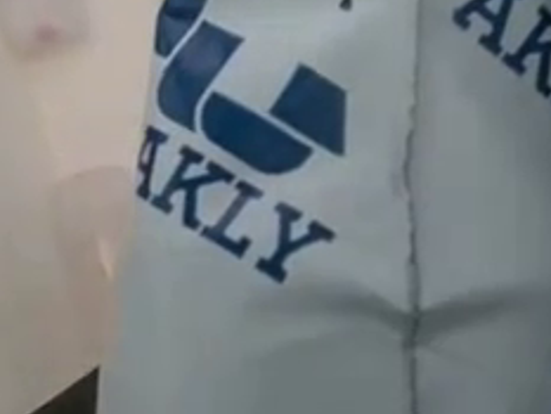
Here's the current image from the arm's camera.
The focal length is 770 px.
Please determine how far apart the white packet near column 415, row 282 and point column 176, row 218 are.
Answer:
2 centimetres.
Guess how far the white packet near column 415, row 282 is from the lens.
Answer:
6 centimetres.
From where this photo was taken, how far away is point column 183, row 268?
Answer:
6 centimetres.
Find which of point column 509, row 169 and point column 46, row 10 lies farther from the camera.
Answer:
Point column 46, row 10.
